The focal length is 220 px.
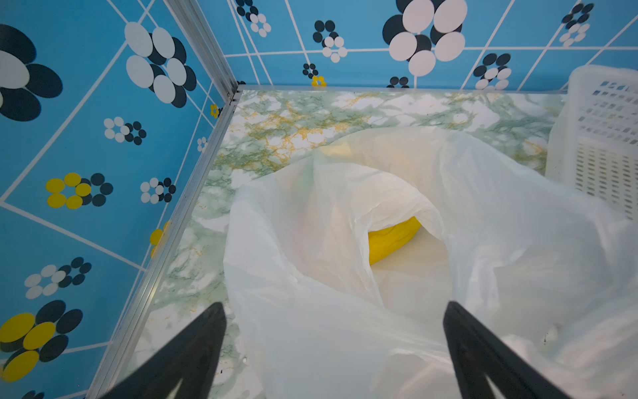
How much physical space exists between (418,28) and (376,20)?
0.272 ft

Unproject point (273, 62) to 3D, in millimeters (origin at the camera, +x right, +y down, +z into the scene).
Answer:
(-140, -271, 525)

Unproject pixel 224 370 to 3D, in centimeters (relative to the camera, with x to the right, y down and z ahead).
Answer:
(-14.5, 23.0, 29.6)

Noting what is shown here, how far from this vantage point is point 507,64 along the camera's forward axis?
0.46 m

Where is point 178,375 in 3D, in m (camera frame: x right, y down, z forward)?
(-0.046, 0.053, 0.066)

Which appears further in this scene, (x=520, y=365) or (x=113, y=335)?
(x=113, y=335)

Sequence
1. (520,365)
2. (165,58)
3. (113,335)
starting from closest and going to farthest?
(520,365), (113,335), (165,58)

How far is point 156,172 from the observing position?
0.42m

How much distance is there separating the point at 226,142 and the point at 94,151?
0.20 m

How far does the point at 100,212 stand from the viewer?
33.5 cm

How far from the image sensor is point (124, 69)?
13.88 inches

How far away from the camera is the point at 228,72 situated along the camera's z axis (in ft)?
1.81

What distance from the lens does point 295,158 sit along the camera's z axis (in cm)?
44.4

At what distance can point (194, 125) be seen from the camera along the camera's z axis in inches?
19.72

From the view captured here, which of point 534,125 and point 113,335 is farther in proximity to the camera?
point 534,125

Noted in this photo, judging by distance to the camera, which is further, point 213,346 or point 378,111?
point 378,111

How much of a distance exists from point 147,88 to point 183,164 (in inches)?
5.80

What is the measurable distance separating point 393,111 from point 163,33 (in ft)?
1.52

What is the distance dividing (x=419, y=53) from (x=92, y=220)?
24.90 inches

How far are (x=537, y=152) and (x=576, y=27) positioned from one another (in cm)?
21.7

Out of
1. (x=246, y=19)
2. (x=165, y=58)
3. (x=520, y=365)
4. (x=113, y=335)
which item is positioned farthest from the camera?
(x=246, y=19)

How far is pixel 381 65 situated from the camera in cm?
49.8

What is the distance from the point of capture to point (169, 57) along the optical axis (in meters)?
0.43
